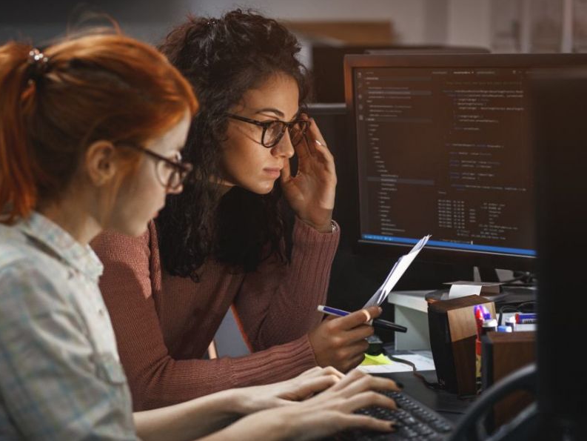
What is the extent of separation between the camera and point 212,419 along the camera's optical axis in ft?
4.20

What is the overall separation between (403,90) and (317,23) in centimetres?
475

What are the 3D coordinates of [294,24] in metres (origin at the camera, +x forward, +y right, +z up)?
(6.23, 0.00, 1.26)

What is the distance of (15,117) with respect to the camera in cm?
99

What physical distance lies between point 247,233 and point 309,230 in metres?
0.12

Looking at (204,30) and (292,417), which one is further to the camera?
(204,30)

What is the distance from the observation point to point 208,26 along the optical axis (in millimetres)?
1624

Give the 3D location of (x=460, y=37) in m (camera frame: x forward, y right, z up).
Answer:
(6.04, 1.04, 1.14)

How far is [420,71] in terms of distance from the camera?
164 cm

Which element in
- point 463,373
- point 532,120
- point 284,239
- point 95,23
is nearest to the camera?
point 532,120

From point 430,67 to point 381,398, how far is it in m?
0.65

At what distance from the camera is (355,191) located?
1797 millimetres

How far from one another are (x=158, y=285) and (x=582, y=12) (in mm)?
1977

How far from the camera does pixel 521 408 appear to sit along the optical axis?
1.25m

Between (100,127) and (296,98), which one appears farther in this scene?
(296,98)

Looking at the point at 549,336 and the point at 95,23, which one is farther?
the point at 95,23

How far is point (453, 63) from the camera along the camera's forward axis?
5.25 feet

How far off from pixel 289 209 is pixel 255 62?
1.18 feet

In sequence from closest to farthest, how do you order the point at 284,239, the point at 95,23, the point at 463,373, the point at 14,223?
the point at 14,223 < the point at 463,373 < the point at 284,239 < the point at 95,23

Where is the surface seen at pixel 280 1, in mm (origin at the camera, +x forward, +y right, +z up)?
(6328, -82, 1431)

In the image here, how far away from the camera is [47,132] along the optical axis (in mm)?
1003

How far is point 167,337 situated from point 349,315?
0.34 meters

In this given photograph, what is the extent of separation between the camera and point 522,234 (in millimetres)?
1597
